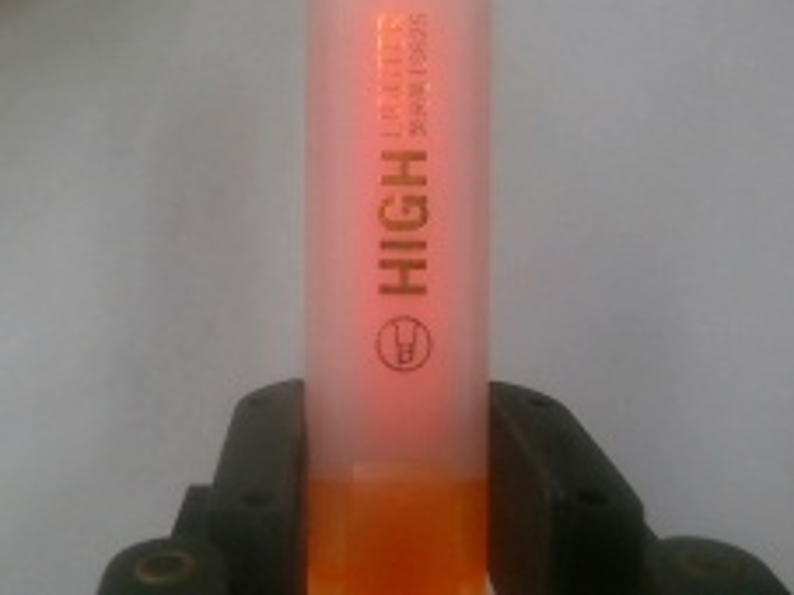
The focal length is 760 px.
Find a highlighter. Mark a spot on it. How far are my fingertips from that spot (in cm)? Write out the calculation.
Where the fingertips would meet: pixel (391, 442), depth ≈ 11.2 cm
Highlighter: pixel (397, 29), depth ≈ 8.0 cm
Forward = object depth − fingertip depth = 8.0 − 11.2 = -3.2 cm
Right of the fingertips ≈ -0.2 cm
Down from the fingertips ≈ -4.6 cm
Straight-line distance = √(forward² + right² + down²) = √((-3.2)² + (-0.2)² + (-4.6)²) = 5.6 cm
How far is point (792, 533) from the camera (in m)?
0.150
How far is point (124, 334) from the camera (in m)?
0.136
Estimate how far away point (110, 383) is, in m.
0.134
